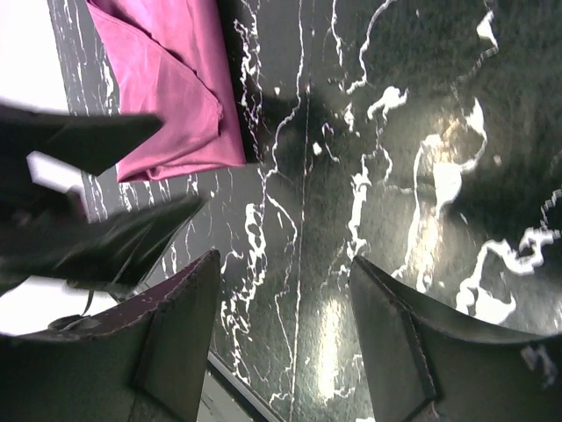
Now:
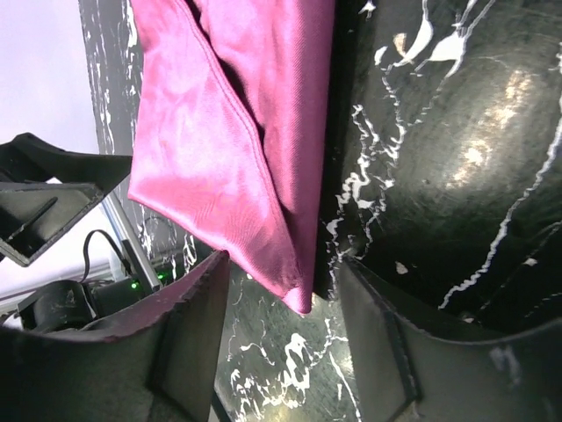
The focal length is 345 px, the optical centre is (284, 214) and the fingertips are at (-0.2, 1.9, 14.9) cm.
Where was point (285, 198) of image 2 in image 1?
[211, 85]
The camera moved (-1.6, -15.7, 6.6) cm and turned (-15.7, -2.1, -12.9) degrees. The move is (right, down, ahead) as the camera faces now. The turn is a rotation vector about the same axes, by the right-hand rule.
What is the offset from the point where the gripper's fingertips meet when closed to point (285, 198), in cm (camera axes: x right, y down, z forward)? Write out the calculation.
Same point in image 1: (211, 85)
Lens distortion: small
Without the rotation = (211, 85) rotated by (15.7, 2.1, 12.9) degrees = (260, -51)
Parallax in y = -51 − 198 = -249 px
Pixels from centre = -51 − 214 = -265 px
Depth = (focal length × move down − pixels from centre × move ahead) ÷ parallax = (345 × (-15.7) − (-265) × 6.6) ÷ (-249) = (-5416.5 − (-1749)) ÷ (-249) = -3667.5 ÷ (-249) = 14.7 cm
Right of the camera = (x − centre x) × depth ÷ focal length = (285 − 284) × 14.7 ÷ 345 = 0.0 cm
Down from the camera = (y − centre y) × depth ÷ focal length = (198 − 214) × 14.7 ÷ 345 = -0.7 cm
From the fingertips = (right, down, depth) − fingertips = (0.0, -0.7, 14.7) − (-0.2, 1.9, 14.9) = (0.2, -2.6, -0.2) cm
Between the fingers? no
